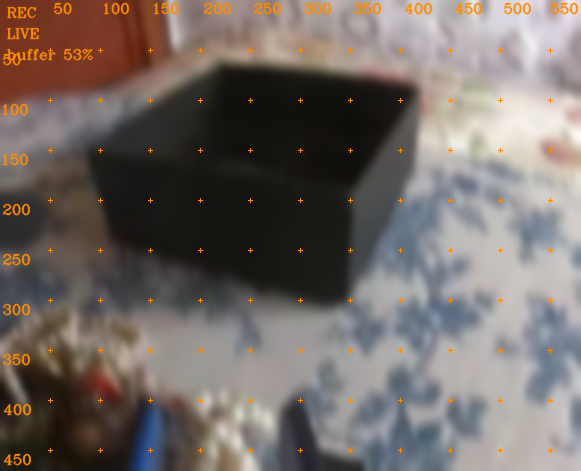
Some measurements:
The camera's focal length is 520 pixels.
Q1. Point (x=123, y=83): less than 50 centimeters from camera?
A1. No.

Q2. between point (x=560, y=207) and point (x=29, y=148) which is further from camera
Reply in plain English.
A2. Ranking point (x=560, y=207) and point (x=29, y=148) by depth, the farther comes out as point (x=29, y=148).

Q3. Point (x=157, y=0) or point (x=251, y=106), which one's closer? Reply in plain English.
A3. For point (x=251, y=106) versus point (x=157, y=0), closer to the camera is point (x=251, y=106).

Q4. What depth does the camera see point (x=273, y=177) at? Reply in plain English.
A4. In camera coordinates, point (x=273, y=177) has a depth of 18.9 centimeters.

